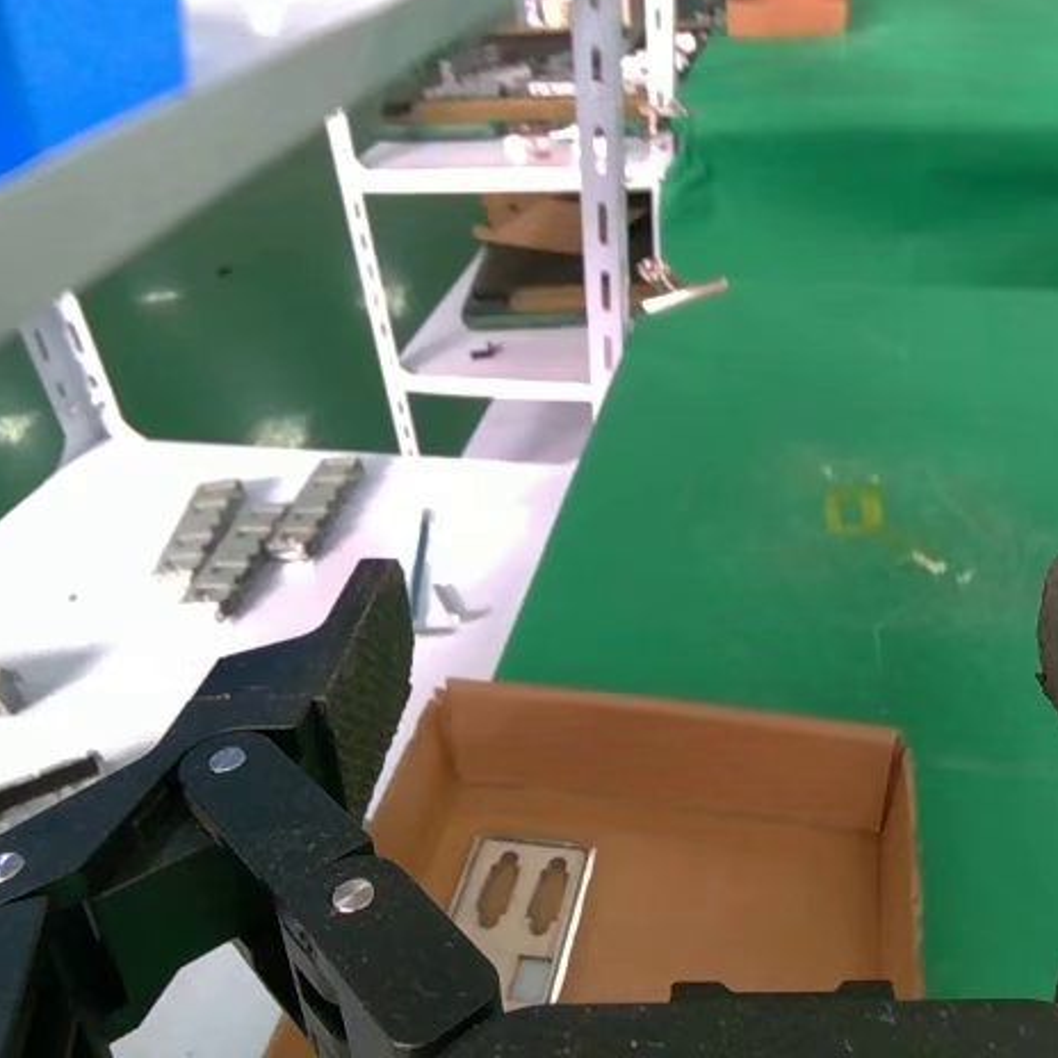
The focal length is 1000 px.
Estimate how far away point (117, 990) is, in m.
0.10
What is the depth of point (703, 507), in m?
0.56
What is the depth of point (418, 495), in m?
0.76
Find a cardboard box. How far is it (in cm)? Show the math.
Position in the image: (783, 7)
Endpoints: (728, 4), (847, 4)
Size in the image = 847 - 728 = 119 px
Real size ≈ 17.8 cm
Depth = focal length · real size / size in the image = 1000 · 17.8 / 119 = 149.6 cm
